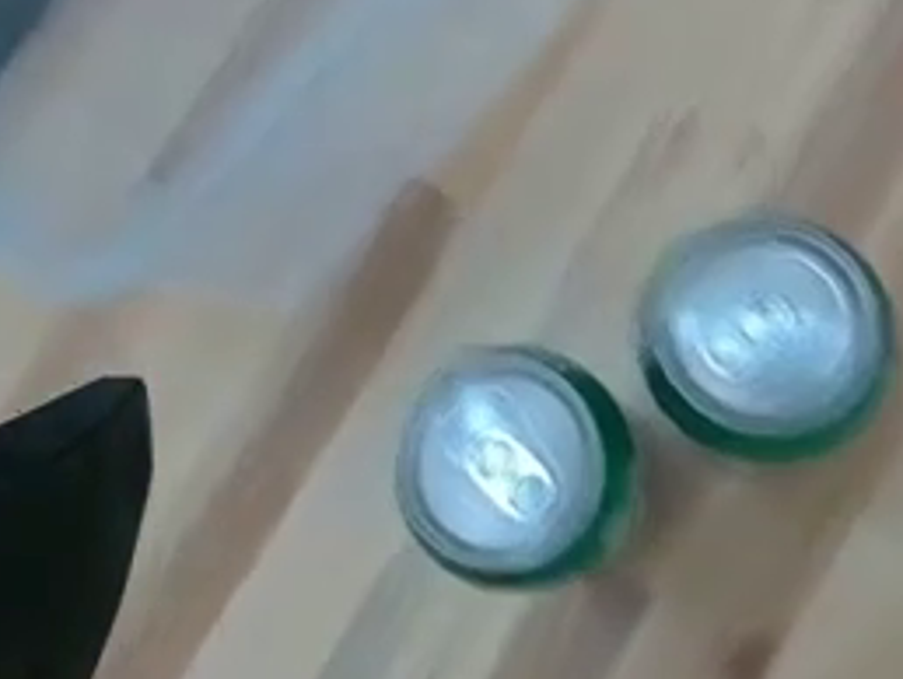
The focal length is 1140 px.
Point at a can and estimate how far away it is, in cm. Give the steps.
Position in the image: (516, 470)
Opposite edges: (397, 467), (635, 467)
Size in pixels = 635 - 397 = 238 px
Physical size ≈ 6.2 cm
Depth = focal length · physical size / size in pixels = 1140 · 6.2 / 238 = 29.7 cm
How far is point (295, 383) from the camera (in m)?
0.44
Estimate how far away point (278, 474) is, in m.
0.43
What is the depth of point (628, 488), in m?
0.30
